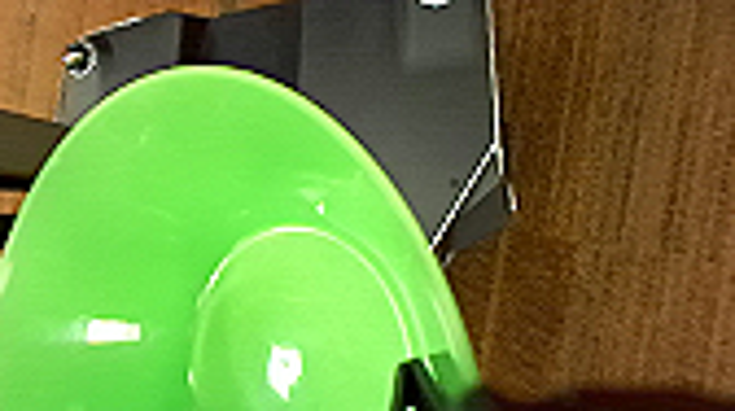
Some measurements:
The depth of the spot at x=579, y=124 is 0.636 meters.
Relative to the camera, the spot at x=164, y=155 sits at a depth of 0.169 meters.
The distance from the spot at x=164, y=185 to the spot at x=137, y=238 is 0.028 meters.
